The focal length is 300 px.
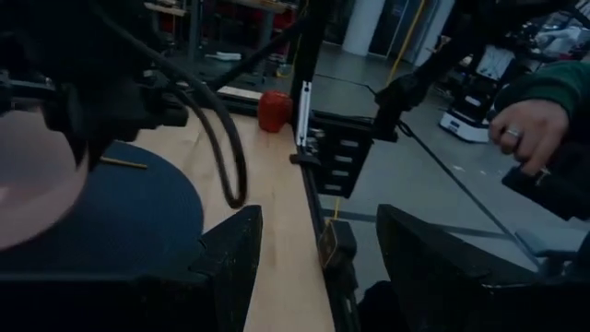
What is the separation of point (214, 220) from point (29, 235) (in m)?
0.19

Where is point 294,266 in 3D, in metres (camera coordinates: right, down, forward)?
(-0.003, 0.118, 0.361)

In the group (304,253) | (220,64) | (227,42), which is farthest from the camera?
(227,42)

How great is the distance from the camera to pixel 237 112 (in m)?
0.71

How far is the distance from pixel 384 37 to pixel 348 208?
5.24 m

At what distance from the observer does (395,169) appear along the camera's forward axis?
2.51 meters

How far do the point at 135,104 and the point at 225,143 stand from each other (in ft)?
1.03

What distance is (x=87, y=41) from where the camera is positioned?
204mm

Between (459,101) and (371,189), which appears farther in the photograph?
(459,101)

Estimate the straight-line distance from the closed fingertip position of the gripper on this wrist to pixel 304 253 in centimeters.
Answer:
28.9

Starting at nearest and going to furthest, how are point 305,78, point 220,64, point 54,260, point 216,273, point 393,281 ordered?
1. point 216,273
2. point 393,281
3. point 54,260
4. point 305,78
5. point 220,64

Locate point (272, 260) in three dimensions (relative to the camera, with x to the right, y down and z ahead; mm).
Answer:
(-30, 111, 361)

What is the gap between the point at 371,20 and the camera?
577.6cm

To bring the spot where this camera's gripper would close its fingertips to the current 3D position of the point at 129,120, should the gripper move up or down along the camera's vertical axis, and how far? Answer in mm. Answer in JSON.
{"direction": "up", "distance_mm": 62}

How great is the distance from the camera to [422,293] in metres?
0.08

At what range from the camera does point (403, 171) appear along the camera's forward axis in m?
2.53

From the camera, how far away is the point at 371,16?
5.73 meters

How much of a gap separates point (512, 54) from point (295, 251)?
12.140ft

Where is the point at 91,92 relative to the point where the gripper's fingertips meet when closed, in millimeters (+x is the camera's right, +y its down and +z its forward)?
(-177, -81, 130)

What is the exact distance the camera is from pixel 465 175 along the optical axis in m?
2.75

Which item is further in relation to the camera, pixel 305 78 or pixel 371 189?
pixel 371 189

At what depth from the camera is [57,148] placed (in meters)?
0.33

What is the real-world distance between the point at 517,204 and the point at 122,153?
9.812ft

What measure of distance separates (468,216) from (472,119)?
5.868ft

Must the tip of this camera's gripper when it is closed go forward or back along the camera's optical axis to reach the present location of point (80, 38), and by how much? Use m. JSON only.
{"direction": "forward", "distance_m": 0.091}

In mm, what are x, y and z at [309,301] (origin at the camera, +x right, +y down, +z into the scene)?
(13, 145, 326)

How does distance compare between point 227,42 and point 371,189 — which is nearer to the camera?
point 371,189
